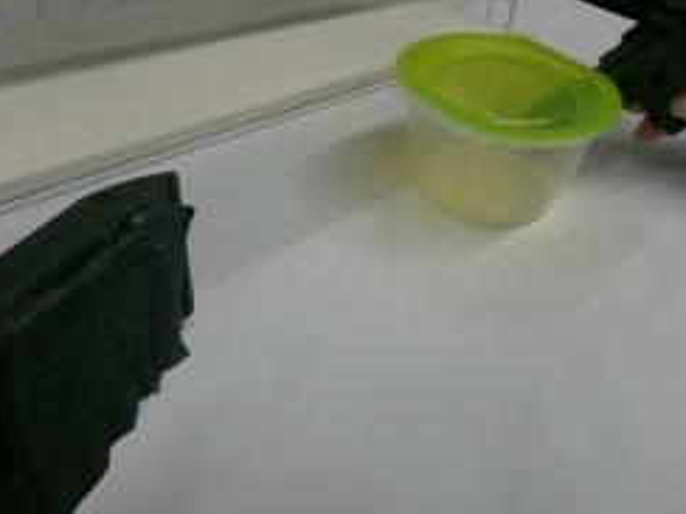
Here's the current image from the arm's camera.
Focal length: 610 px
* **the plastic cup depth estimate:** 319 mm
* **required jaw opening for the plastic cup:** 97 mm
